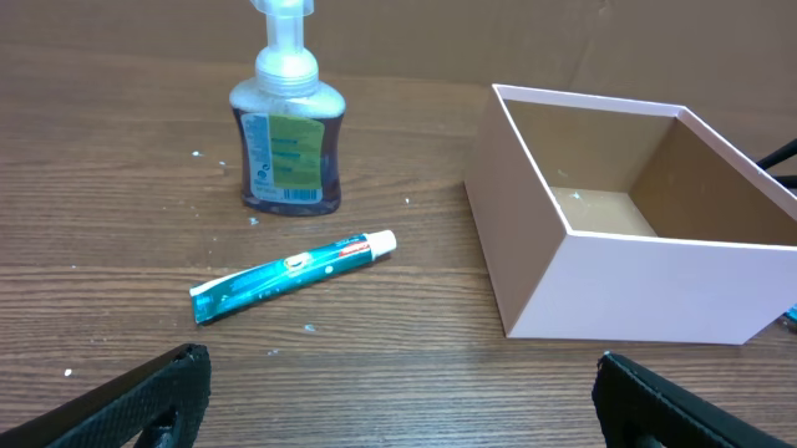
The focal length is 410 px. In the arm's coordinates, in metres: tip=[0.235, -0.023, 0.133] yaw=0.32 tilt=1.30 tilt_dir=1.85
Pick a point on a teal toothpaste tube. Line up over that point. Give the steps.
Teal toothpaste tube: pixel (293, 276)
Going straight down, the gripper lands: below the image
Error right in the image ≈ -0.054 m
Error up in the image ≈ 0.135 m
Image right, in the arm's axes = (cos(yaw), sin(yaw)) = (cos(0.32), sin(0.32)) = (0.949, 0.315)
Image up, in the arm's axes = (-sin(yaw), cos(yaw)) = (-0.315, 0.949)
Move = error right × image right + error up × image up = -0.054 × (0.949, 0.315) + 0.135 × (-0.315, 0.949) = (-0.094, 0.111) m
Target = tip + move = (0.235, -0.023) + (-0.094, 0.111) = (0.141, 0.088) m
Length of the move = √((-0.094)² + 0.111²) = 0.145 m
Already lined up (within 0.02 m)? 0.145 ≥ 0.02, so no
